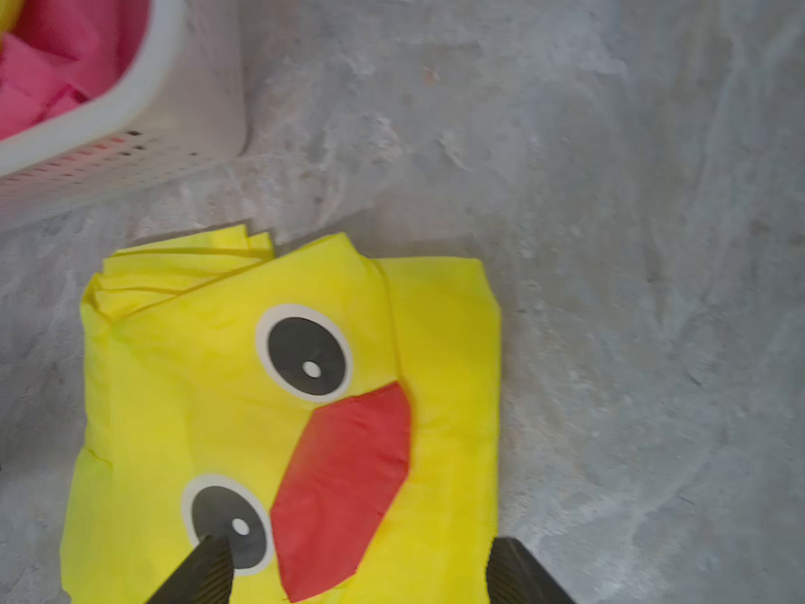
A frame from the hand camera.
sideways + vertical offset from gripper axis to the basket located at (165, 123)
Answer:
Left by 8.6 centimeters; up by 8.4 centimeters.
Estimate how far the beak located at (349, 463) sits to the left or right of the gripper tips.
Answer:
Left by 0.8 centimeters.
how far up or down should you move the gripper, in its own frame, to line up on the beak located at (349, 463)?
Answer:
Down by 7.1 centimeters.
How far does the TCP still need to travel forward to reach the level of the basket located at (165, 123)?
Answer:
12.5 centimeters.
